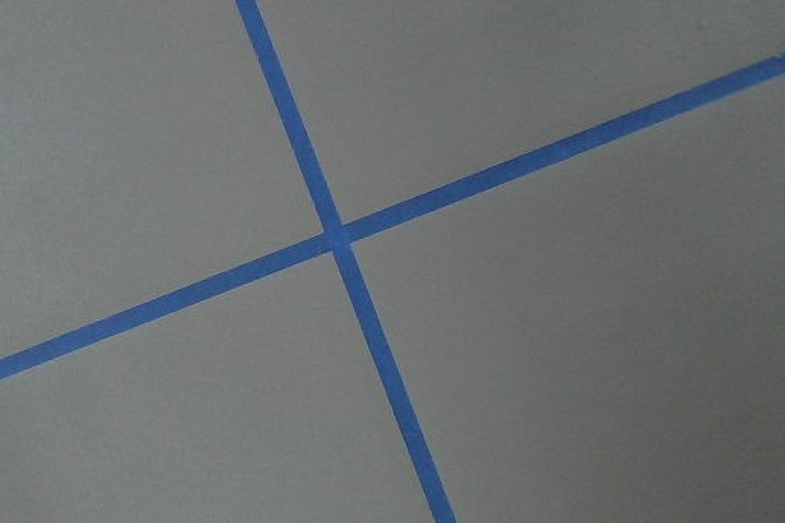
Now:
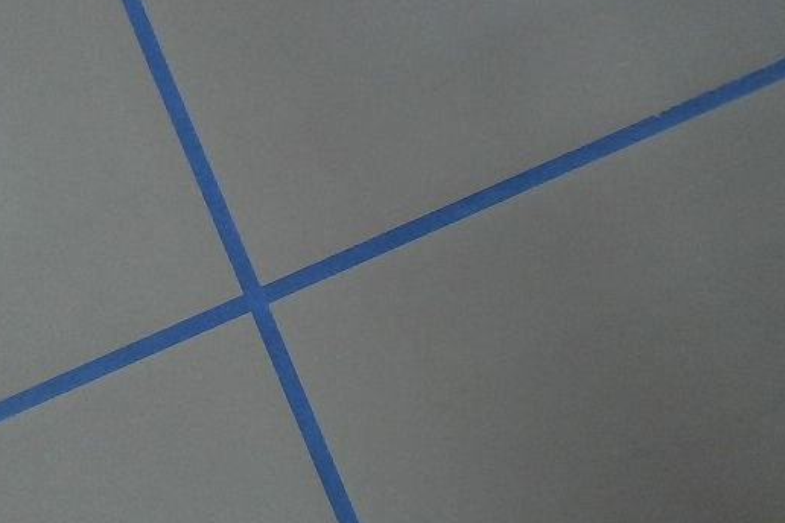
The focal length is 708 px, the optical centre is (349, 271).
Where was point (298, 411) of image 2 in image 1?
[378, 355]
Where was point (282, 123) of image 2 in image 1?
[371, 52]
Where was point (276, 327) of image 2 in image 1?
[357, 267]
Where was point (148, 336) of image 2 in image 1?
[224, 272]
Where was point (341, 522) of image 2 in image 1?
[417, 471]
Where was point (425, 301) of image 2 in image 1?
[516, 247]
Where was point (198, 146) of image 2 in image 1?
[282, 74]
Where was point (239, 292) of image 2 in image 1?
[320, 230]
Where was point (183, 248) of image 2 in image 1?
[263, 181]
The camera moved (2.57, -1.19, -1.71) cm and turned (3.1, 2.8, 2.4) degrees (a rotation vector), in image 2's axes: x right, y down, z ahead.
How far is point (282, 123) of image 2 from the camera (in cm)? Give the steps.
Same point in image 1: (371, 52)
Lens distortion: small
With the camera's turn undone = (371, 52) rotated by (-3.1, -2.8, -2.4) degrees = (328, 93)
Disparity in x = 328 - 282 = 46 px
Pixels from centre = 328 - 349 = -21 px
Depth = (focal length × move right - pixels from centre × move ahead) / disparity = (708 × 2.57 - (-21) × (-1.71)) / 46 = (1819.56 - 35.91) / 46 = 1783.65 / 46 = 38.8 cm
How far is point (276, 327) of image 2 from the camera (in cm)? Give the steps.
Same point in image 1: (357, 267)
Lens distortion: small
With the camera's turn undone = (357, 267) rotated by (-3.1, -2.8, -2.4) degrees = (323, 306)
Disparity in x = 323 - 276 = 47 px
Pixels from centre = 323 - 349 = -26 px
Depth = (focal length × move right - pixels from centre × move ahead) / disparity = (708 × 2.57 - (-26) × (-1.71)) / 47 = (1819.56 - 44.46) / 47 = 1775.1 / 47 = 37.8 cm
